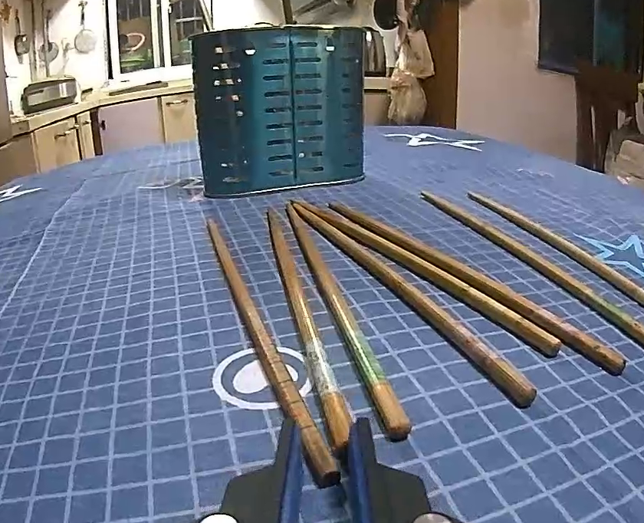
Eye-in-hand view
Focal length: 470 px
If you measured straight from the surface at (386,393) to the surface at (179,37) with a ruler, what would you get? 142.4 in
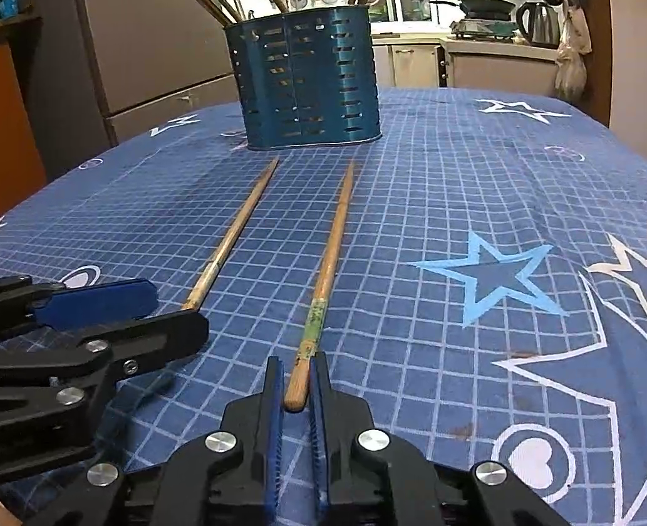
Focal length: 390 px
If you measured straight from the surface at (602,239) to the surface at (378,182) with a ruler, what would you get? 6.4 in
